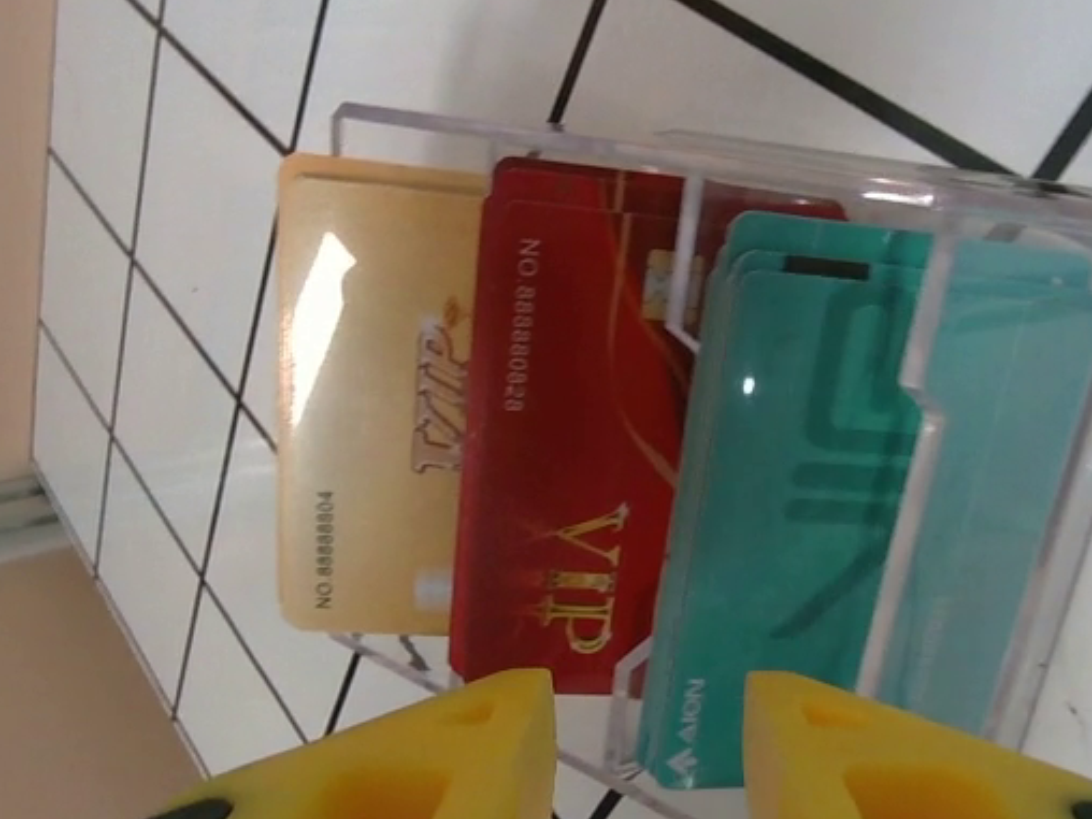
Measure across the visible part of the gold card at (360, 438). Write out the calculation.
Actual size ≈ 8.6 cm
Edges: (344, 630), (384, 165)
Size in the image = √((384 − 344)² + (630 − 165)²) = 467 px
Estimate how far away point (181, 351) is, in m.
0.343
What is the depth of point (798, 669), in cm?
13.0
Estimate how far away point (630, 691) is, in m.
0.138
